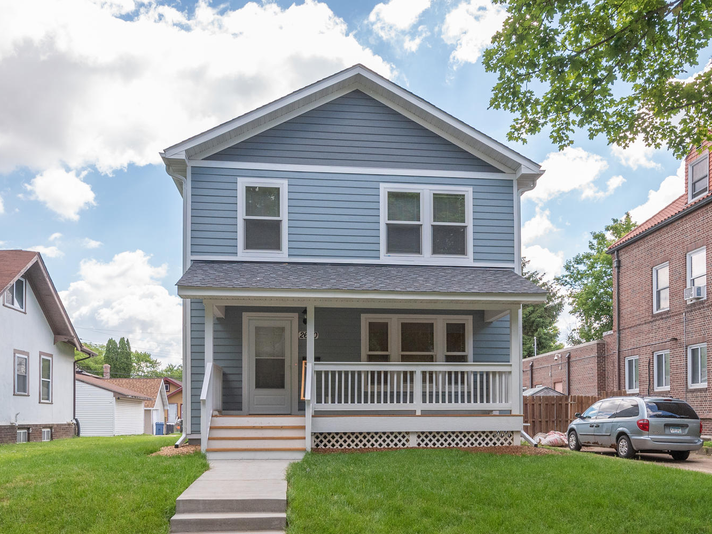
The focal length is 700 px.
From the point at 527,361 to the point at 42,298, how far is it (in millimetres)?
22411

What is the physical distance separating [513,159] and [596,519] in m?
8.47

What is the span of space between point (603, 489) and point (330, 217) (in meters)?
7.66

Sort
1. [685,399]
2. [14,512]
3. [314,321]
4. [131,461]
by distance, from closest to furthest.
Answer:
1. [14,512]
2. [131,461]
3. [314,321]
4. [685,399]

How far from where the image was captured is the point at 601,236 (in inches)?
1573

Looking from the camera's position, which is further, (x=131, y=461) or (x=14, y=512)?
(x=131, y=461)

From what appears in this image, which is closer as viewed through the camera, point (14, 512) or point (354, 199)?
point (14, 512)

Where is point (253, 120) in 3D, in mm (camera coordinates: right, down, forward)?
(-2016, -2887, 13788)

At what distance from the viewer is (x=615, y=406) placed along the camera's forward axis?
15166mm

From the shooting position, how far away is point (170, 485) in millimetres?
8265

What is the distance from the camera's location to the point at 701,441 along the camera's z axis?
46.0 ft

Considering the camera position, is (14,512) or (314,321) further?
(314,321)

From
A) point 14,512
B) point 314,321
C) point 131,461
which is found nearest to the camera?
point 14,512

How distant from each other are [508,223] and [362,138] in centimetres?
349

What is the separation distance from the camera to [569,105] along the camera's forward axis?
11244 millimetres

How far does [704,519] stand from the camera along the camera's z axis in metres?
7.45

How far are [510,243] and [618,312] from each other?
1260 centimetres

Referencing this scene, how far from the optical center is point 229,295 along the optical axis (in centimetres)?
1169

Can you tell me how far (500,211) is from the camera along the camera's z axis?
47.6ft

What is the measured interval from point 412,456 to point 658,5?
25.3ft

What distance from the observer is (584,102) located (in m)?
10.9

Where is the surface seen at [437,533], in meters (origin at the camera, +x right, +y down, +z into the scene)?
(0.81, 2.66, 6.98)

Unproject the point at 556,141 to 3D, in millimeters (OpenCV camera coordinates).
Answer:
(3424, -2136, 11900)
